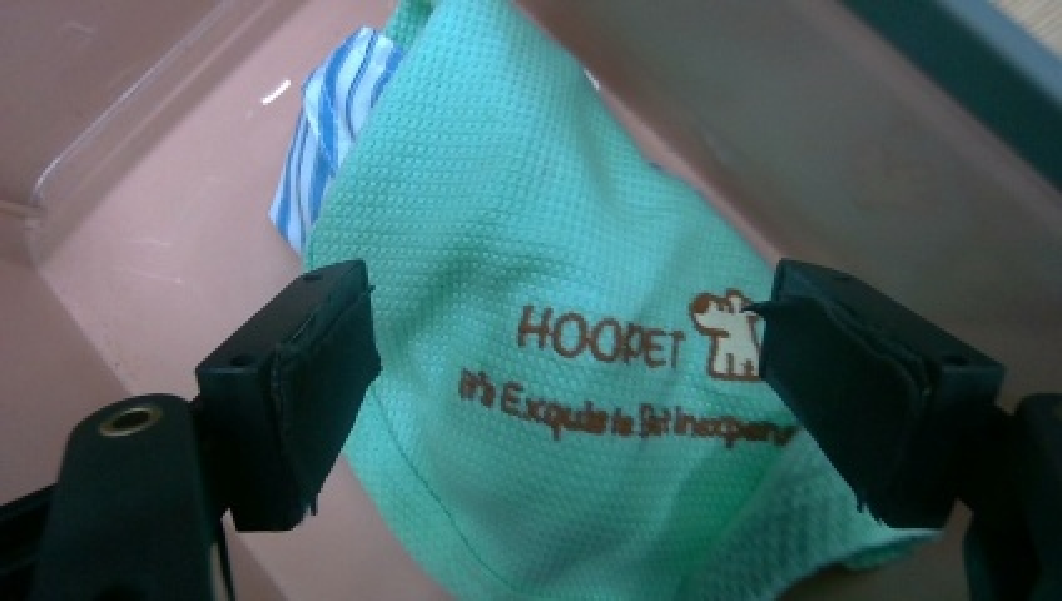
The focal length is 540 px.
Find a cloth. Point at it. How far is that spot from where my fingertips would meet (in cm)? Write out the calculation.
Where the fingertips would meet: pixel (580, 331), depth ≈ 11.2 cm
Cloth: pixel (587, 464), depth ≈ 13.4 cm
Forward = object depth - fingertip depth = 13.4 - 11.2 = 2.2 cm
Right of the fingertips ≈ 0.4 cm
Down from the fingertips ≈ 3.4 cm
Distance = √(forward² + right² + down²) = √(2.2² + 0.4² + 3.4²) = 4.1 cm
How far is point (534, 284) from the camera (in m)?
0.139
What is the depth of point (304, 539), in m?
0.163
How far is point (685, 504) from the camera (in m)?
0.136
